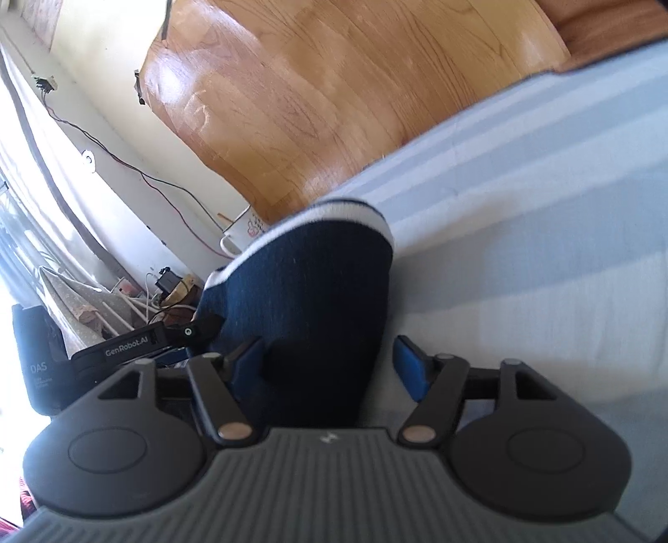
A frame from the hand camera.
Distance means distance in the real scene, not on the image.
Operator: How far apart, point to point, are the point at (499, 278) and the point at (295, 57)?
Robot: around 50.5 centimeters
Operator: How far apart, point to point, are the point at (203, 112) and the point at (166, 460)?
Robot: around 71.9 centimeters
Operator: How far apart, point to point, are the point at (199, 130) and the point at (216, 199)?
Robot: around 23.0 centimeters
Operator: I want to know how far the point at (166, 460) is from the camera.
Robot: around 4.4 centimeters
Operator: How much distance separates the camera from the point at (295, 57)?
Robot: around 44.0 centimeters
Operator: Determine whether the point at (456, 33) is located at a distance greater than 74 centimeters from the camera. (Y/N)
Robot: N
